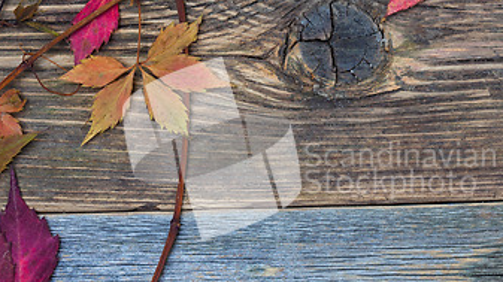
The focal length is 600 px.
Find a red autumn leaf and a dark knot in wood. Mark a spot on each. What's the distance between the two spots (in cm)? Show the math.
Red autumn leaf: pixel (27, 252), depth ≈ 21.0 cm
Dark knot in wood: pixel (335, 49), depth ≈ 20.8 cm
Gap across the image ≈ 13.0 cm
Depth gap = 21.0 − 20.8 = 0.2 cm
Total distance = √(gap across the image² + depth gap²) = √(13.0² + 0.2²) = 13.0 cm
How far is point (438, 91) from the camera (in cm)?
21.3
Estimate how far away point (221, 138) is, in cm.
21.5
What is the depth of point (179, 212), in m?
0.211
